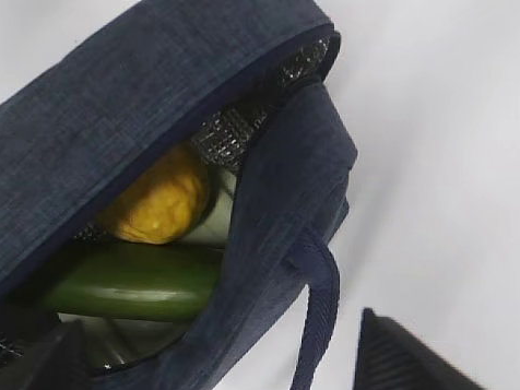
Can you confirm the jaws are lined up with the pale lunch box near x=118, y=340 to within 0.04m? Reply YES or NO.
NO.
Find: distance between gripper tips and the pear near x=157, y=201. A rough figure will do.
0.16m from the fingertips.
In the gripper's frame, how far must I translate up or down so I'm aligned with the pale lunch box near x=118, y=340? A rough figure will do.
The gripper should go 0.10m down.
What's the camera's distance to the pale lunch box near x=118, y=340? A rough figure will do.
Maybe 0.29m.
